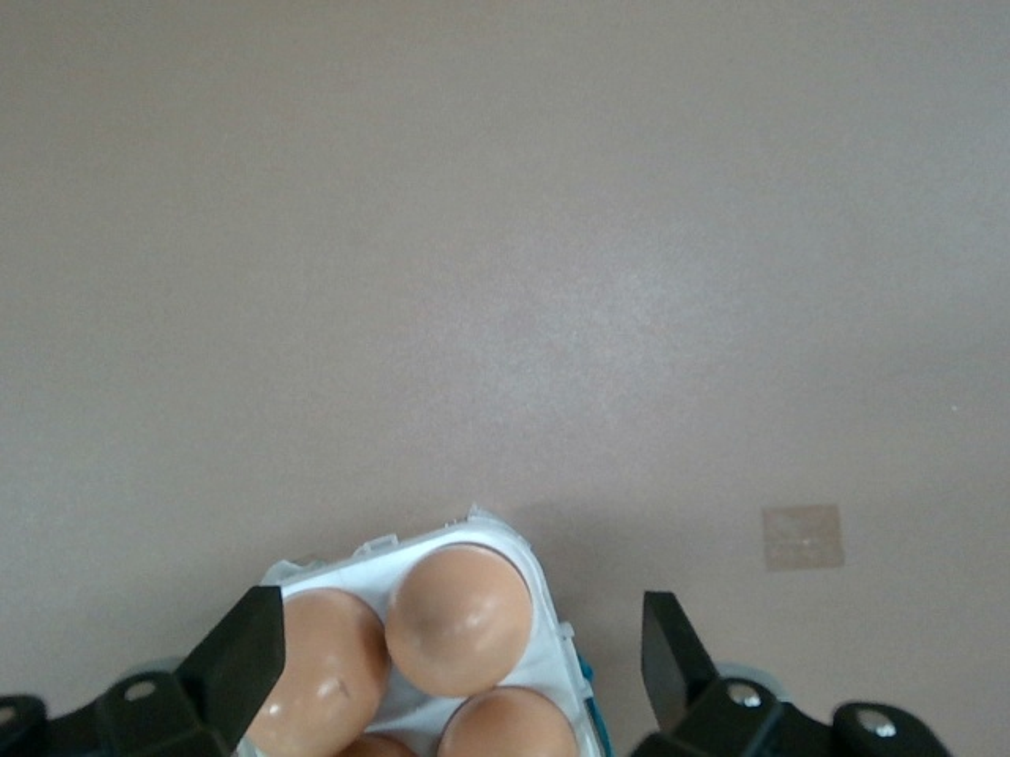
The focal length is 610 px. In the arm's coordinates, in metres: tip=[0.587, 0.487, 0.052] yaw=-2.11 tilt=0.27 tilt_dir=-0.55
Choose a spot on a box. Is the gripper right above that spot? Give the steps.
Box: pixel (537, 593)
Where the gripper would land: (470, 597)
Gap right in the image ≈ 0.020 m
Gap up in the image ≈ -0.004 m
Image right, in the arm's axes = (cos(yaw), sin(yaw)) = (cos(-2.11), sin(-2.11)) = (-0.513, -0.858)
Image up, in the arm's axes = (-sin(yaw), cos(yaw)) = (0.858, -0.513)
Move = gap right × image right + gap up × image up = 0.020 × (-0.513, -0.858) + (-0.004) × (0.858, -0.513) = (-0.014, -0.015) m
New position = tip + move = (0.587, 0.487) + (-0.014, -0.015) = (0.573, 0.472) m
Distance to move = √((-0.014)² + (-0.015)²) = 0.021 m
Lined up (within 0.02 m)? 0.021 ≥ 0.02, so no
